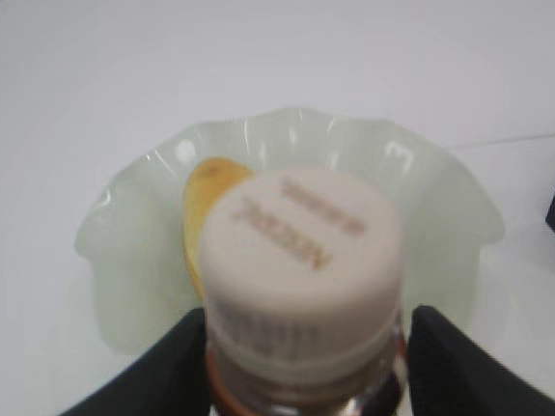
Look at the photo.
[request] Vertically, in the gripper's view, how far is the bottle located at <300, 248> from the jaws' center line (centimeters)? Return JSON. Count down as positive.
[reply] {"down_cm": -4.4}
